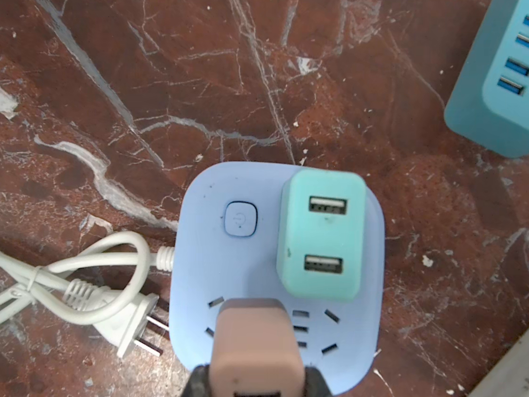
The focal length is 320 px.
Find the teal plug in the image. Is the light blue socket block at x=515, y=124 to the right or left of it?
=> Right.
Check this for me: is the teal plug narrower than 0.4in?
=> No.
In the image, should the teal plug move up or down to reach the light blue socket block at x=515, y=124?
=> Up.
